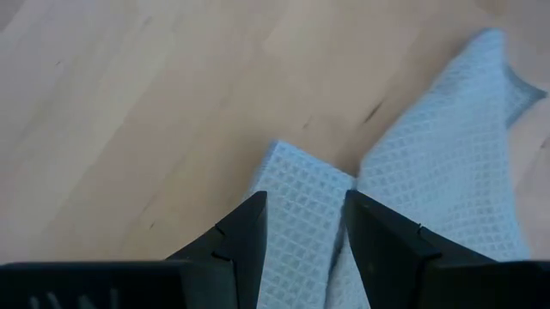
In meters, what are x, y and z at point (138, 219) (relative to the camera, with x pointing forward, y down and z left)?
(0.195, 0.044, 0.098)

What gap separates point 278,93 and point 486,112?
15.8 centimetres

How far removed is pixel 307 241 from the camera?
0.579 feet

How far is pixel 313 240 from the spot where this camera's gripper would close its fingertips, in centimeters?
7.7

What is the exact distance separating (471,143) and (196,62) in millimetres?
214

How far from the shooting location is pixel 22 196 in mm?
185

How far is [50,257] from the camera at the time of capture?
0.188 m

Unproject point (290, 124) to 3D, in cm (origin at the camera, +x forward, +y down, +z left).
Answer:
(20.7, -2.4, -1.0)

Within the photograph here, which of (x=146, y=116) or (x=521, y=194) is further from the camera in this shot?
(x=521, y=194)

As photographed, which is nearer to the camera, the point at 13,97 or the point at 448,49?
the point at 13,97

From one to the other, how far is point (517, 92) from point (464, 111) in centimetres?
6.4

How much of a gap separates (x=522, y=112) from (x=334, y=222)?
0.190m

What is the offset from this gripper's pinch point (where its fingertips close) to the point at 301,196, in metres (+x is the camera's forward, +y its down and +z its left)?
(0.071, 0.007, -0.005)

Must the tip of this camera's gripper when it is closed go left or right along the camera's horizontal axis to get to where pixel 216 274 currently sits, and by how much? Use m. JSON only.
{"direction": "left", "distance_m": 0.020}

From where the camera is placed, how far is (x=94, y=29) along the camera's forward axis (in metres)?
0.188

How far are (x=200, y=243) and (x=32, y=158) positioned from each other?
0.192 m

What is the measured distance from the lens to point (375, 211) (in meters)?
0.083

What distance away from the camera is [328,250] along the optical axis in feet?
0.587

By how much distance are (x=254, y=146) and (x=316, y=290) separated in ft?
0.346

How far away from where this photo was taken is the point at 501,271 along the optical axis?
0.124ft

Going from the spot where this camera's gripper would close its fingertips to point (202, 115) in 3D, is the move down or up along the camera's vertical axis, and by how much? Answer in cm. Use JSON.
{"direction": "up", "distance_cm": 4.9}

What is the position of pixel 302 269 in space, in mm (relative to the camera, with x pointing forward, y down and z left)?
(174, 71, -15)

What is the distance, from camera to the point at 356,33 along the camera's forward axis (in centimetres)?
21.2

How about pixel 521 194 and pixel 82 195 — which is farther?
pixel 521 194

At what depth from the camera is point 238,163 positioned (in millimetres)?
203
